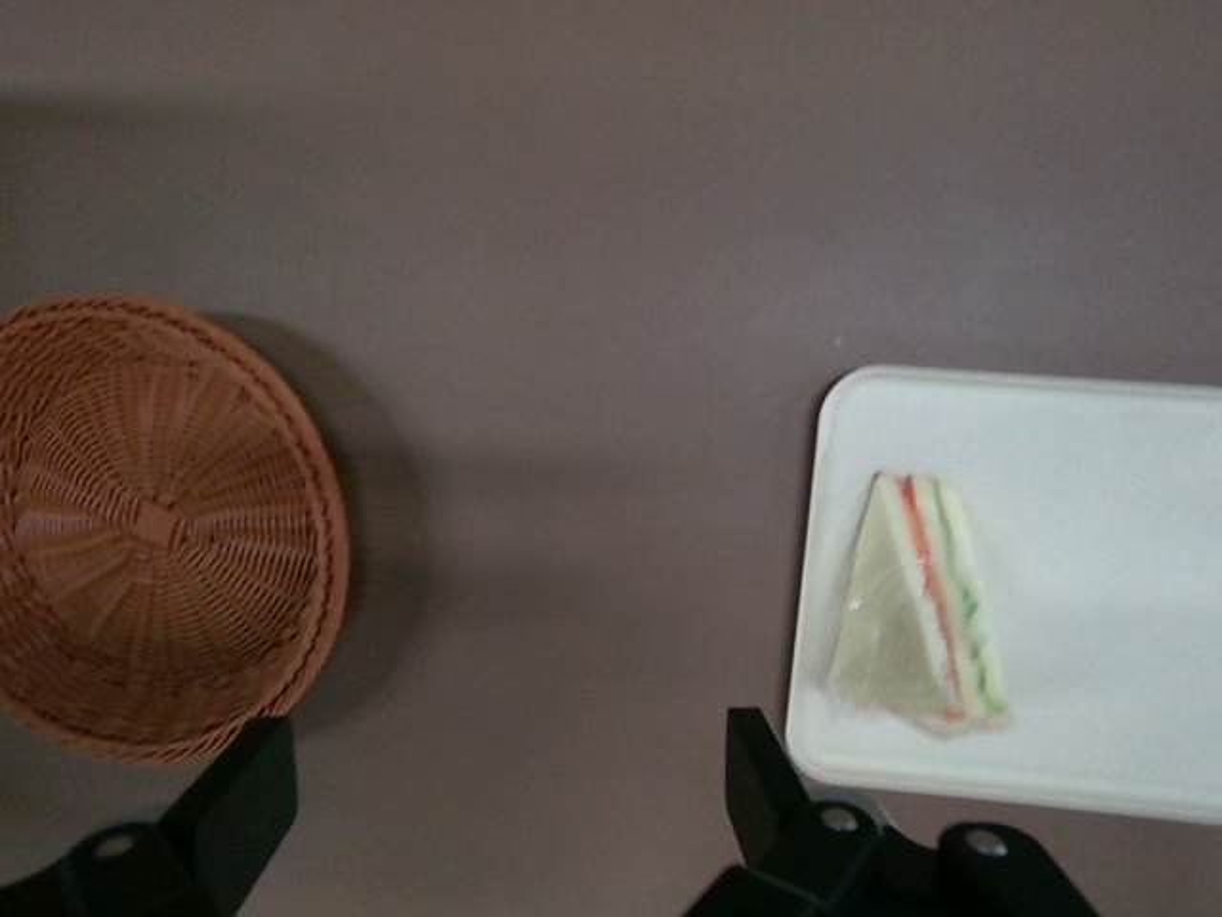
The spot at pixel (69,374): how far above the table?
2.3 cm
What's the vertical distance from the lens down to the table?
46.4 cm
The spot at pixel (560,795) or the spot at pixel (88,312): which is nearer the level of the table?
The spot at pixel (560,795)
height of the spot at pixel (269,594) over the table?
1.6 cm
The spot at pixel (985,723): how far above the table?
0.0 cm
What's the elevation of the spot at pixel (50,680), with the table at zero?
3.6 cm
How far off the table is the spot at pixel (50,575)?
1.6 cm
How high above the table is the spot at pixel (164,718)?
3.9 cm
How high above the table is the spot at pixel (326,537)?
6.0 cm
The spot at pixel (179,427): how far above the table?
1.6 cm
